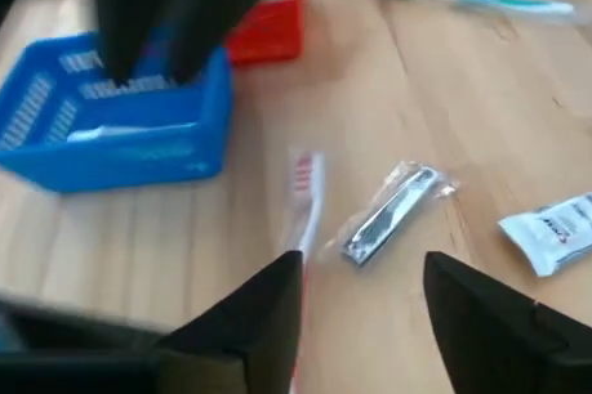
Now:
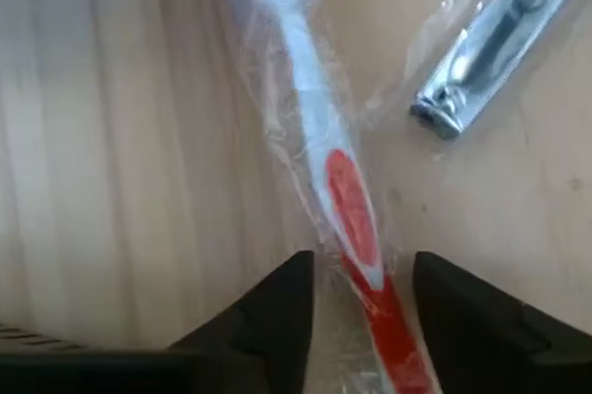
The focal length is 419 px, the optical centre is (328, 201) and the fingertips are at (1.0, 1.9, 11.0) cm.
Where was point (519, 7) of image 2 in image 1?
[391, 210]
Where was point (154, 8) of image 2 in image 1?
[224, 206]
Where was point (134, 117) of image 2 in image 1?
[204, 258]
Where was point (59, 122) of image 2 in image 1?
[163, 260]
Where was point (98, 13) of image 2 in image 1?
[195, 208]
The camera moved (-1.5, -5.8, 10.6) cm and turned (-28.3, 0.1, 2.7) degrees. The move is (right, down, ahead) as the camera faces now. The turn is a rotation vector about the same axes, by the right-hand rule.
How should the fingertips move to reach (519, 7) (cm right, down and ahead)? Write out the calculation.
Match in image 1: (391, 210)
Lens distortion: small
Without the rotation = (391, 210) rotated by (28.3, -0.1, -2.7) degrees = (393, -17)
Parallax in x = 393 - 519 = -126 px
Pixels from centre = 393 - 328 = 65 px
Depth = (focal length * move right - pixels from centre * move ahead) / parallax = (419 * (-1.5) - 65 * 10.6) / (-126) = (-628.5 - 689) / (-126) = -1317.5 / (-126) = 10.5 cm
Right of the camera = (x - centre x) * depth / focal length = (519 - 328) * 10.5 / 419 = 4.8 cm
Down from the camera = (y - centre y) * depth / focal length = (7 - 201) * 10.5 / 419 = -4.9 cm
From the fingertips = (right, down, depth) - fingertips = (4.8, -4.9, 10.5) - (1.0, 1.9, 11.0) = (3.8, -6.8, -0.5) cm
Between the fingers? no
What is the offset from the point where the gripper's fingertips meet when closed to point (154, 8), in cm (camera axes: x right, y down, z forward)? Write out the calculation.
Match in image 1: (224, 206)
Lens distortion: small
Without the rotation = (224, 206) rotated by (28.3, -0.1, -2.7) degrees = (205, -12)
Parallax in x = 205 - 154 = 51 px
Pixels from centre = 205 - 328 = -123 px
Depth = (focal length * move right - pixels from centre * move ahead) / parallax = (419 * (-1.5) - (-123) * 10.6) / 51 = (-628.5 - (-1303.8)) / 51 = 675.3 / 51 = 13.2 cm
Right of the camera = (x - centre x) * depth / focal length = (154 - 328) * 13.2 / 419 = -5.5 cm
Down from the camera = (y - centre y) * depth / focal length = (8 - 201) * 13.2 / 419 = -6.1 cm
From the fingertips = (right, down, depth) - fingertips = (-5.5, -6.1, 13.2) - (1.0, 1.9, 11.0) = (-6.5, -8.0, 2.2) cm
Between the fingers? no
